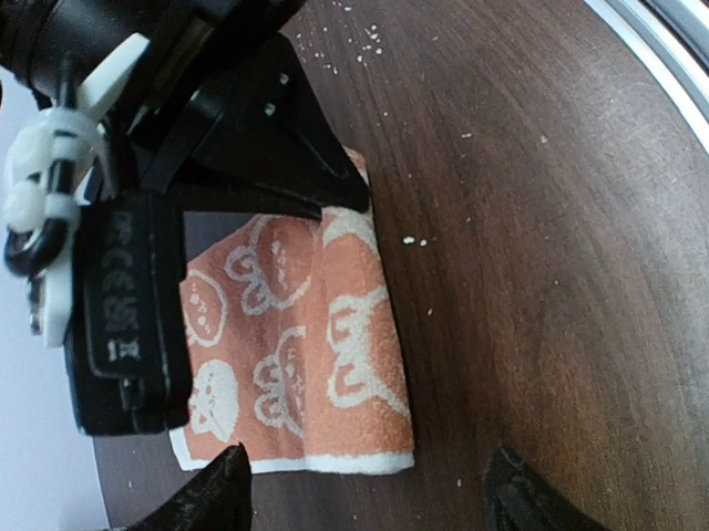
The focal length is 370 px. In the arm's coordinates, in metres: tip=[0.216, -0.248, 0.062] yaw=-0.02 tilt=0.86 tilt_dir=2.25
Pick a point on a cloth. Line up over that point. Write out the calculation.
Cloth: pixel (330, 360)
Spot straight below the gripper: (412, 451)
Offset right in the image: about -0.030 m
Offset up in the image: about 0.030 m
Image right, in the arm's axes = (cos(yaw), sin(yaw)) = (cos(-0.02), sin(-0.02)) = (1.000, -0.020)
Image up, in the arm's axes = (-sin(yaw), cos(yaw)) = (0.020, 1.000)
Move = offset right * image right + offset up * image up = -0.030 * (1.000, -0.020) + 0.030 * (0.020, 1.000) = (-0.029, 0.031) m
Target = tip + move = (0.216, -0.248) + (-0.029, 0.031) = (0.187, -0.217) m
Distance to move = sqrt((-0.029)^2 + 0.031^2) = 0.042 m
Lined up to begin with (within 0.02 m)? 0.042 >= 0.02, so no
